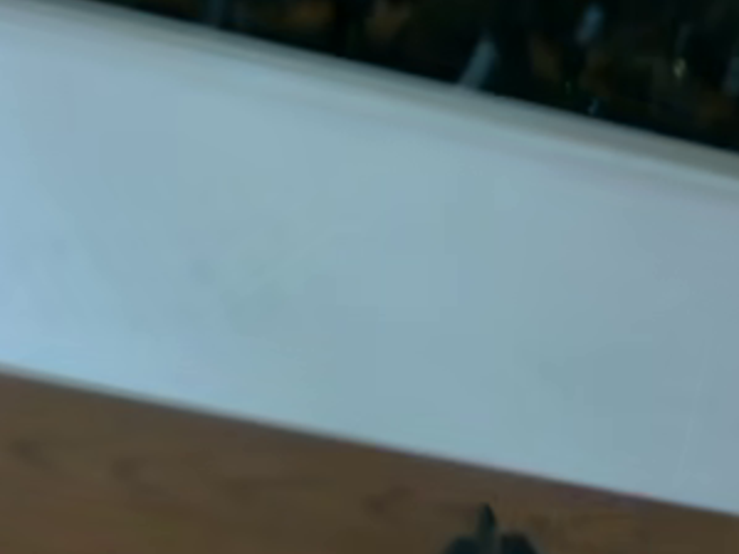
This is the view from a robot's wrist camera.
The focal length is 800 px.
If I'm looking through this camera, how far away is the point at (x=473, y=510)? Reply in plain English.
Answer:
It's about 31.3 inches away.
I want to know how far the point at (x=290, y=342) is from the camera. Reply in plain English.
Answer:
The point at (x=290, y=342) sits about 32.4 inches away.
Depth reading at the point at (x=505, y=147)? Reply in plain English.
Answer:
Around 27.6 inches.
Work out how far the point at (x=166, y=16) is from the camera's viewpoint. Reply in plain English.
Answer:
Close to 30.3 inches.
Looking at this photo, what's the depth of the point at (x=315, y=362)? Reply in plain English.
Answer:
It's about 32.6 inches away.
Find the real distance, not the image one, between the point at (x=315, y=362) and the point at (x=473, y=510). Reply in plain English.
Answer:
Close to 8.6 inches.
